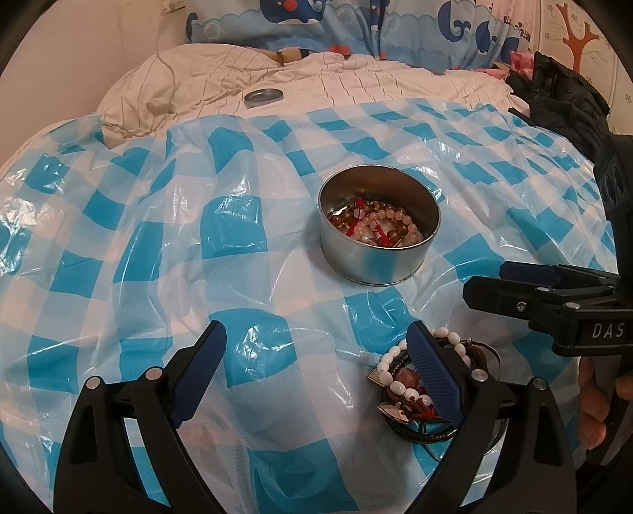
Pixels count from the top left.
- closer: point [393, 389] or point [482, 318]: point [393, 389]
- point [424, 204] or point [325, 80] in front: point [424, 204]
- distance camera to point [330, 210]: 0.211 m
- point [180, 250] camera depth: 0.186 m
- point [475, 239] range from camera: 0.200 m
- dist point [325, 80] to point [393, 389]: 0.734 m
